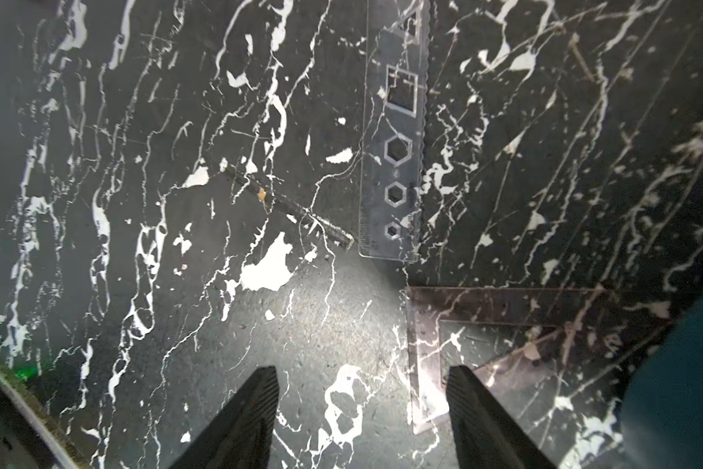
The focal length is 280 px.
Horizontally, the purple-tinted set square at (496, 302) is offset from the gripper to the right.
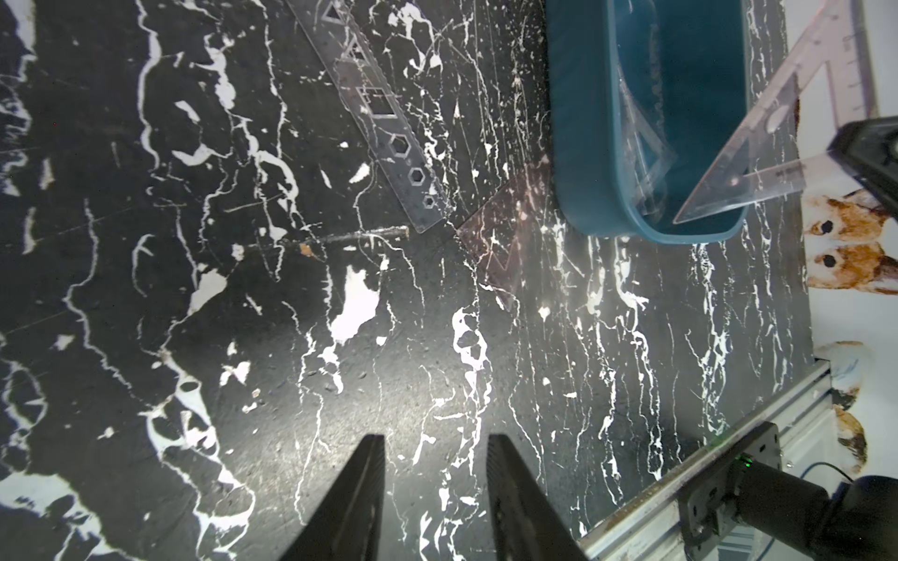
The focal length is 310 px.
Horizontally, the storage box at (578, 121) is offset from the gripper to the right.
